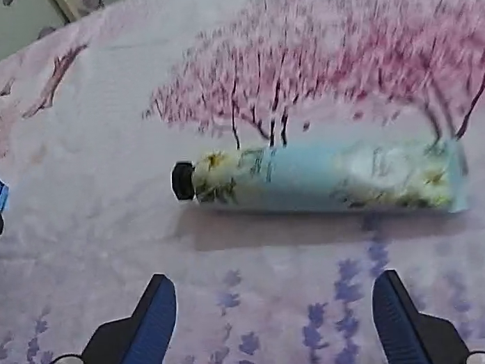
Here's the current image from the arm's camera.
1. Would the pale blue floral squeeze tube be in the half of this photo touching the neighbouring image if the neighbour went on the right?
Yes
2. With pixel x increasing to the right, is the pale blue floral squeeze tube's x-coordinate minus the image centre's x negative or positive?
Positive
